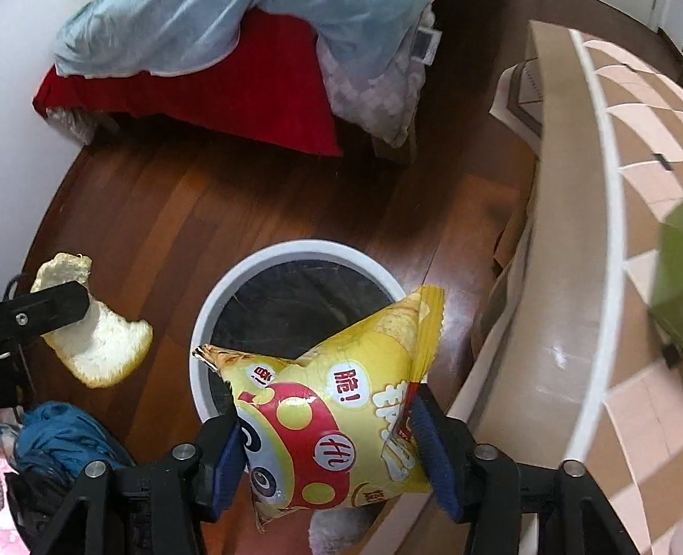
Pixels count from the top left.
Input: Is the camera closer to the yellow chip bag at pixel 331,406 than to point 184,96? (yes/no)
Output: yes
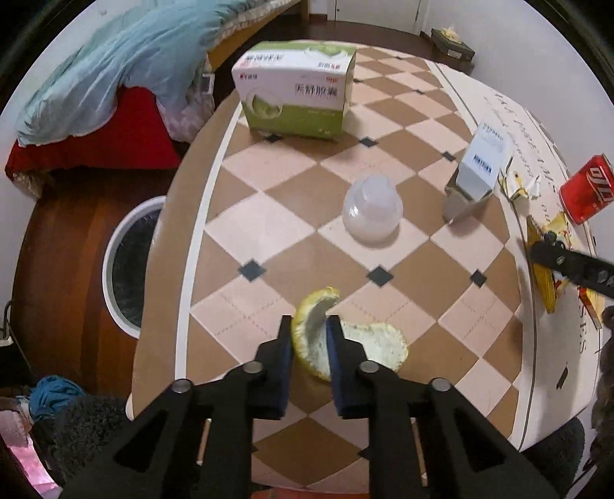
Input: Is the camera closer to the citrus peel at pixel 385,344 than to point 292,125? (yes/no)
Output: yes
